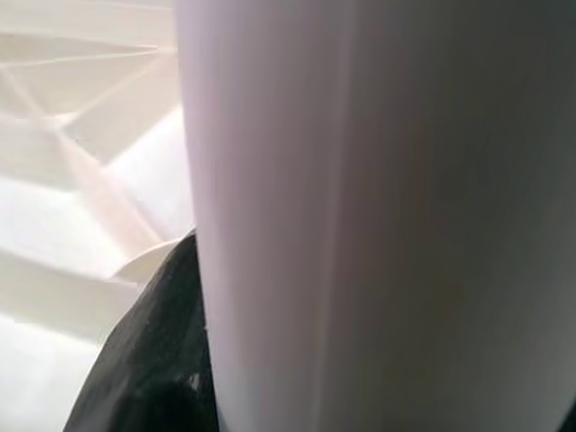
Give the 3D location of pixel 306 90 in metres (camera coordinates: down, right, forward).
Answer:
(-0.011, 0.002, 0.045)

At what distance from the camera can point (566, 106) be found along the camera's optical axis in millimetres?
43

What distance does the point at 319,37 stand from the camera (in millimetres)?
42

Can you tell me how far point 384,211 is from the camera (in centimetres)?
4.9

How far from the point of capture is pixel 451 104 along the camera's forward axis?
4.2 cm

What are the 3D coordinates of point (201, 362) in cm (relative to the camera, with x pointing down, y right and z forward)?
(1.7, -1.0, 6.0)

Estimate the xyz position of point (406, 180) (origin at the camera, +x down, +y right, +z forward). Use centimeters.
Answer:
(-0.3, 1.1, 4.7)

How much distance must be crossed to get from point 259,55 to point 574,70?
27 millimetres

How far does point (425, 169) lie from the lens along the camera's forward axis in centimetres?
4.6

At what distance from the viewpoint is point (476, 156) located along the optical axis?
4.5 cm

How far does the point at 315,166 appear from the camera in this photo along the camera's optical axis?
48 mm

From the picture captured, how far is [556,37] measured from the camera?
0.039m

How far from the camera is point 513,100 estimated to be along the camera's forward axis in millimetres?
42

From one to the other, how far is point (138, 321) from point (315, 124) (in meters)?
0.036
